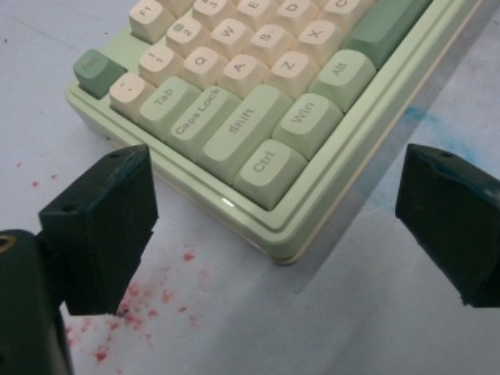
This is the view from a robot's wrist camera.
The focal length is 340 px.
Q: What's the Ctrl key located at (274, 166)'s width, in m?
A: around 0.017m
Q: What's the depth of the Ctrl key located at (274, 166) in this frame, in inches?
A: around 4.6in
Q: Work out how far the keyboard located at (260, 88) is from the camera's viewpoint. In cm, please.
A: around 13.2cm
